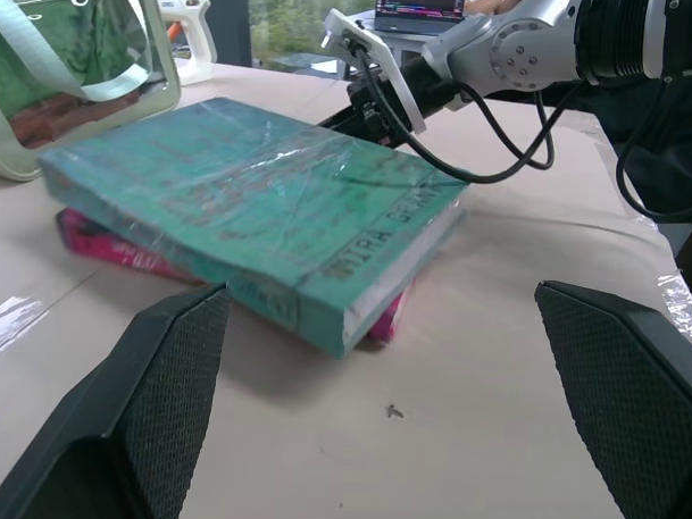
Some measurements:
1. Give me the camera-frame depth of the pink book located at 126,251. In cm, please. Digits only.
28.2
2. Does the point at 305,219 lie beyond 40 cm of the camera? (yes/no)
no
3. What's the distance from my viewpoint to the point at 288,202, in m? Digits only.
0.268
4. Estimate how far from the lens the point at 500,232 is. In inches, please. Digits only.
13.6
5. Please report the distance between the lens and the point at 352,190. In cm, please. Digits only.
28.3
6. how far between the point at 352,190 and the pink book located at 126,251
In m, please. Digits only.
0.149
